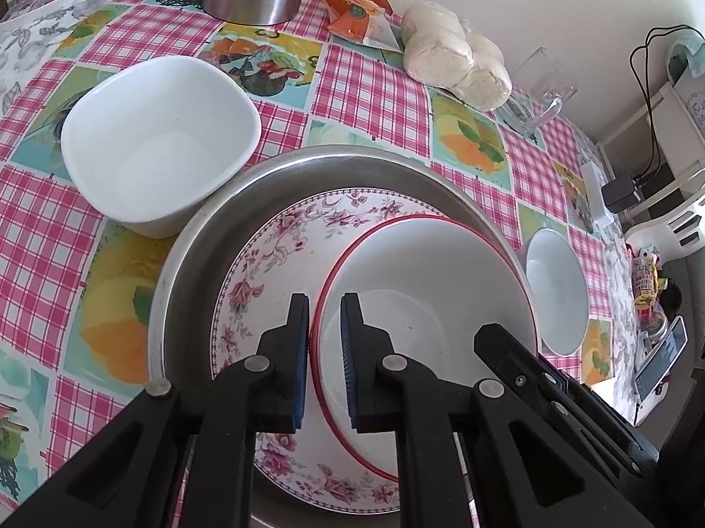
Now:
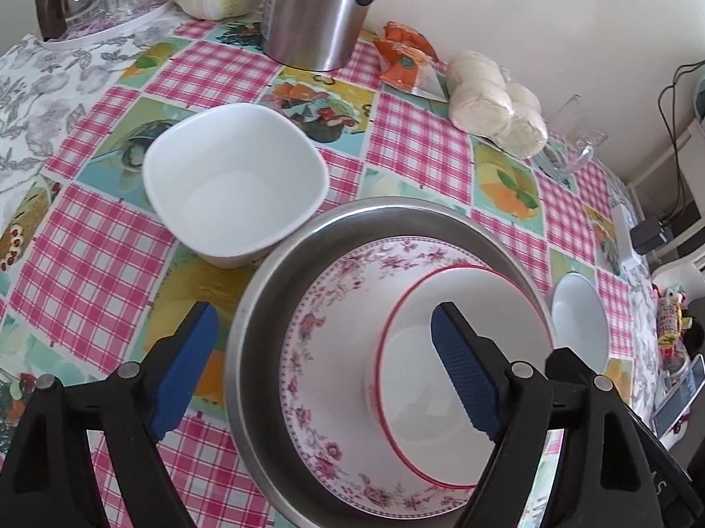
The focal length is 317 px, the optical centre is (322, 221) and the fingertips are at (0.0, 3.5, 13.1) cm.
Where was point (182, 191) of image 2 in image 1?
[109, 158]
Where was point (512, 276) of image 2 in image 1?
[479, 231]
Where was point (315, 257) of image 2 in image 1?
[248, 216]
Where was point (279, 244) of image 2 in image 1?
[204, 203]
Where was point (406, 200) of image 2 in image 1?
[353, 148]
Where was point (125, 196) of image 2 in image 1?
[56, 170]
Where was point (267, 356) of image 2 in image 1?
[199, 335]
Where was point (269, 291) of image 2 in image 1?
[194, 258]
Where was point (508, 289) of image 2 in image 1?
[476, 243]
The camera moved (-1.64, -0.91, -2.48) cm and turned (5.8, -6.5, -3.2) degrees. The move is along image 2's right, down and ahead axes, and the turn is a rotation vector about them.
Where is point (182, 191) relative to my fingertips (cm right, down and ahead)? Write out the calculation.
Same point in image 1: (109, 158)
Lens distortion: too large to triangulate
Estimated depth: about 22.3 cm
Right of the camera: about -10.6 cm
Down from the camera: about -2.3 cm
Offset = (right, down, depth) - fingertips = (-10.6, -2.3, 22.3) - (0.0, 3.5, 13.1) = (-10.6, -5.8, 9.2) cm
Between the fingers? no
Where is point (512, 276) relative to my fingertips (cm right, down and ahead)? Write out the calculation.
Same point in image 1: (479, 231)
Lens distortion: too large to triangulate
Estimated depth: about 20.9 cm
Right of the camera: about 14.5 cm
Down from the camera: about 4.2 cm
Offset = (right, down, depth) - fingertips = (14.5, 4.2, 20.9) - (0.0, 3.5, 13.1) = (14.5, 0.7, 7.8) cm
Between the fingers? no
